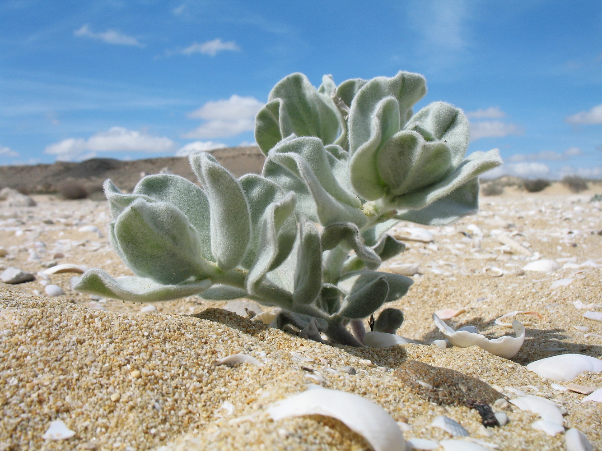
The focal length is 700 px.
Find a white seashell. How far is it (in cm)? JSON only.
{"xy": [482, 341], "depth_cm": 28.2}
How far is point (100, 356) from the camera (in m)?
0.228
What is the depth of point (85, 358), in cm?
22.6
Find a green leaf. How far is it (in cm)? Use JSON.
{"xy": [134, 287], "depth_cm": 26.1}
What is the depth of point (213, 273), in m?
0.266
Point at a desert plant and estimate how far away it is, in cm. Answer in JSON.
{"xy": [303, 207], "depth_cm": 28.3}
